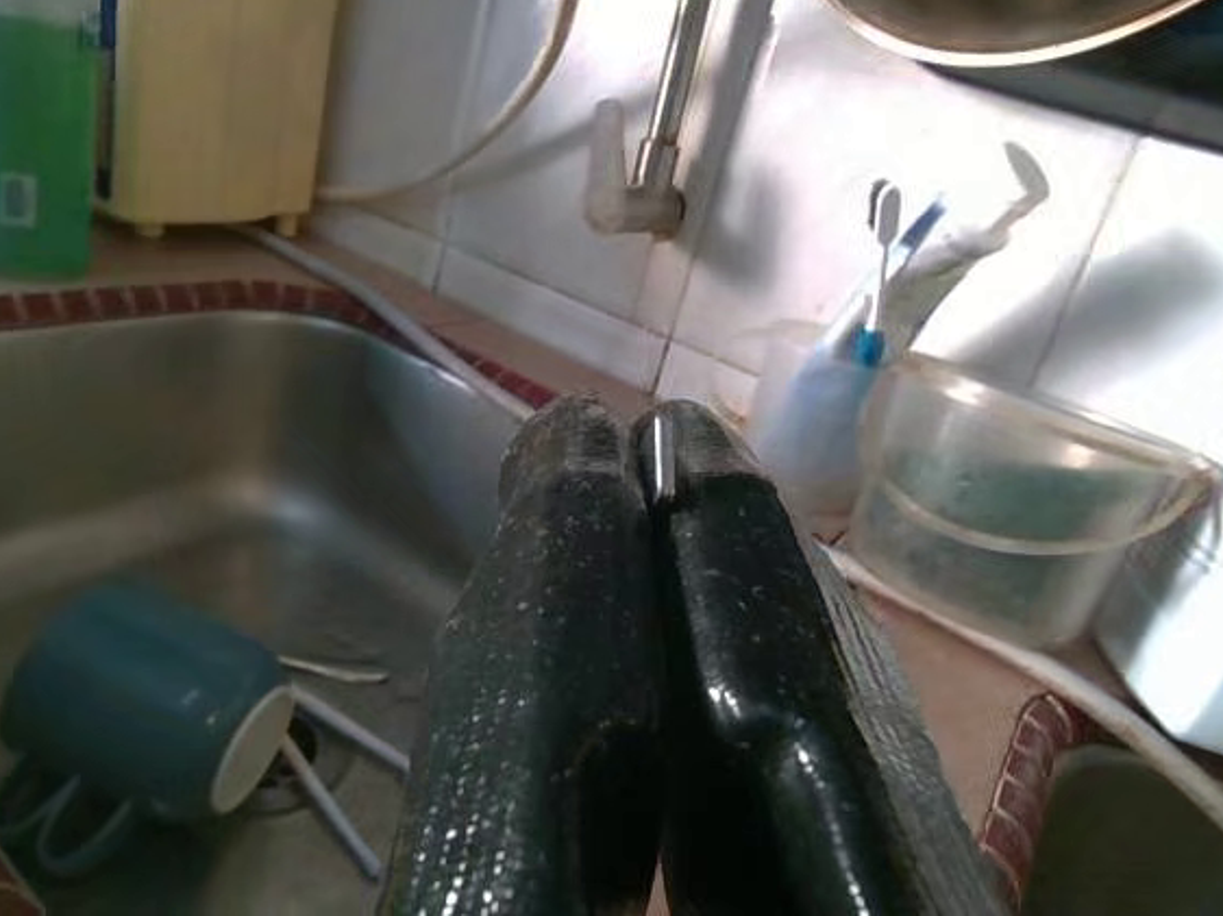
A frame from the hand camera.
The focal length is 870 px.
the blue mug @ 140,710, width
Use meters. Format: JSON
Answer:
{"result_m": 0.109}
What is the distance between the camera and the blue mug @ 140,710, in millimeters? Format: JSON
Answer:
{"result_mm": 361}
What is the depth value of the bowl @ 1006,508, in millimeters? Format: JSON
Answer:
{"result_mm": 337}
